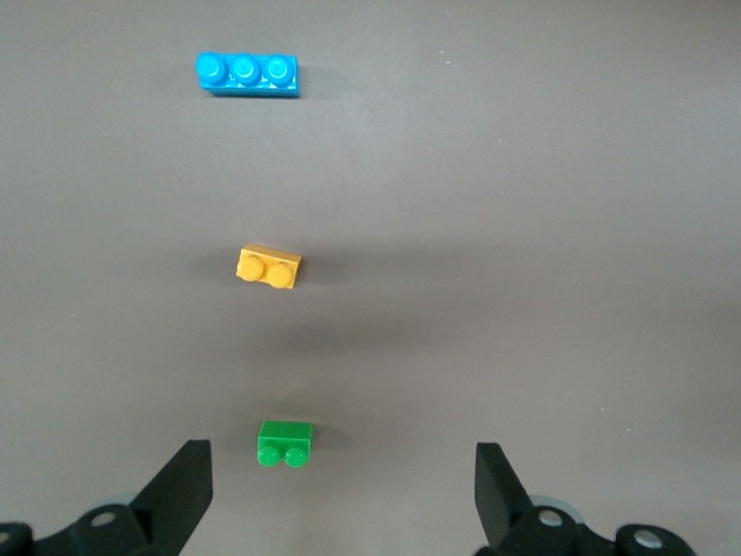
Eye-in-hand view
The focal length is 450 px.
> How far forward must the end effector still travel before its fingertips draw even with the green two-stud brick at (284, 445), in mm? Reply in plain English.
The axial distance from the jaws to the green two-stud brick at (284, 445) is 358 mm.
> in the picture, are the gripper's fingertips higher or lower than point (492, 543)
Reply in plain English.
In the picture, the gripper's fingertips appear higher than point (492, 543).
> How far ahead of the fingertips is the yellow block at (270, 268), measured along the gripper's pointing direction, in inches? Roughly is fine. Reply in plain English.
The approach depth from the fingertips to the yellow block at (270, 268) is about 12 in.
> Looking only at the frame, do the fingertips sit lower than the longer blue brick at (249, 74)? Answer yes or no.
Yes.
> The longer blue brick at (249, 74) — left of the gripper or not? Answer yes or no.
Yes.
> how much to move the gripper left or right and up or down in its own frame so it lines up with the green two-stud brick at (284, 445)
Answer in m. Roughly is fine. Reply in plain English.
The sideways and vertical offset from the gripper's axis to the green two-stud brick at (284, 445) is 0.10 m to the left and 0.16 m down.
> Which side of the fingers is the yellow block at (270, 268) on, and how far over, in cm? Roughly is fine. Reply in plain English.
To line the gripper up with the yellow block at (270, 268), it needs to move 10 cm to the left.
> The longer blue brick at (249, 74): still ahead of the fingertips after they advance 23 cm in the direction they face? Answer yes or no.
Yes.
